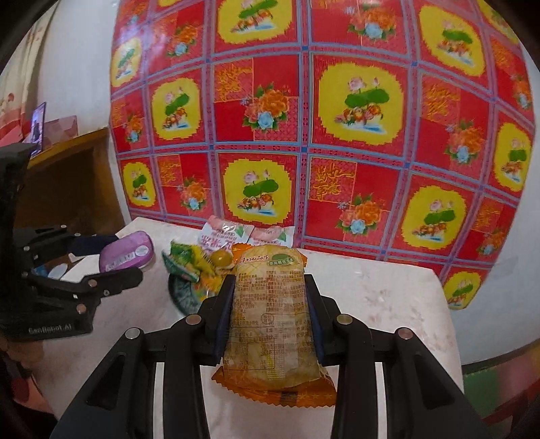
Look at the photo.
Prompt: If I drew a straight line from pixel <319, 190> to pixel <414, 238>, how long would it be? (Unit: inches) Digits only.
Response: 6.9

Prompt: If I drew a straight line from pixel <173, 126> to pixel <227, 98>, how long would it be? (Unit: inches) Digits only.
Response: 4.6

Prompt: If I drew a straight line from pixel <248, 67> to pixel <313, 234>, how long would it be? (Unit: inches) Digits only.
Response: 10.8

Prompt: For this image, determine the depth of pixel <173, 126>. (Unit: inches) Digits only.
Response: 11.9

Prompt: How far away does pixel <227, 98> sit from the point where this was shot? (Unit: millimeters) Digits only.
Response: 256

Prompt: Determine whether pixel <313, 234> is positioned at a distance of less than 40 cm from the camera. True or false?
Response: True.

